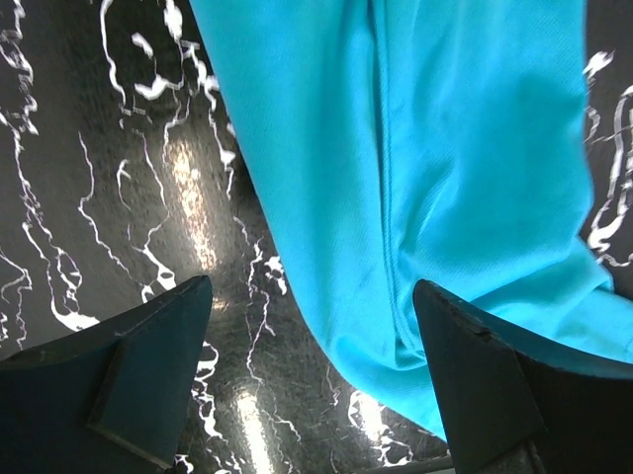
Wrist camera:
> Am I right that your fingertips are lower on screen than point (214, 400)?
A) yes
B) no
B
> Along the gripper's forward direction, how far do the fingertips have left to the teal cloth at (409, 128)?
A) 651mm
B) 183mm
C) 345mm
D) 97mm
D
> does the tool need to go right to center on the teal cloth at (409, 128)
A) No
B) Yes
B
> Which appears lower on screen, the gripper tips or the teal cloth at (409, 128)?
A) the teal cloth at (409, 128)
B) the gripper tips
B
